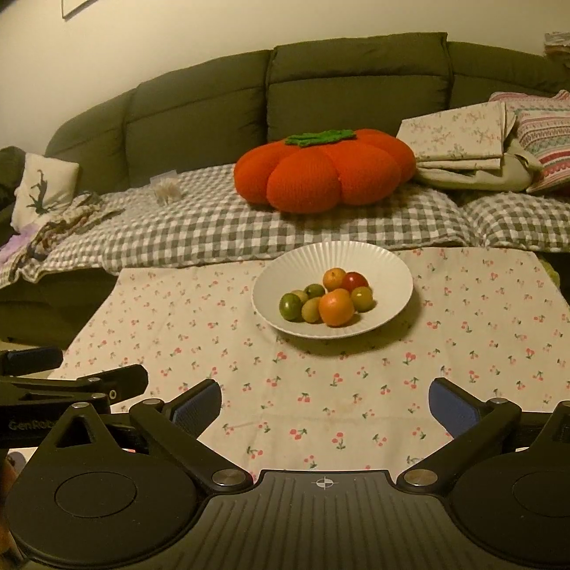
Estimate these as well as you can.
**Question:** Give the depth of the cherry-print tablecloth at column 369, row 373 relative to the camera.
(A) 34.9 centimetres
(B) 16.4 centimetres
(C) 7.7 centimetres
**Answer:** (A)

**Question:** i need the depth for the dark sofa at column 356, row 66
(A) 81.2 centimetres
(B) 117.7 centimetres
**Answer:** (A)

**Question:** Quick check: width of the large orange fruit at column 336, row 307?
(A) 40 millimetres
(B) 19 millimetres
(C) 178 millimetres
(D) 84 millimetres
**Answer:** (A)

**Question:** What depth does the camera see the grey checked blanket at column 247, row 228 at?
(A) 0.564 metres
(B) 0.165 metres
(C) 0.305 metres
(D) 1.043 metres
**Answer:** (A)

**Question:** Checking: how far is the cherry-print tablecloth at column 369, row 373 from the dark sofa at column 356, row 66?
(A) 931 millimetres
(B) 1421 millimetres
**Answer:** (A)

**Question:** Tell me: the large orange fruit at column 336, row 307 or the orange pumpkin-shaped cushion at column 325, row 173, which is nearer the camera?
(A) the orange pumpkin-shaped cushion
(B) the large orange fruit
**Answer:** (B)

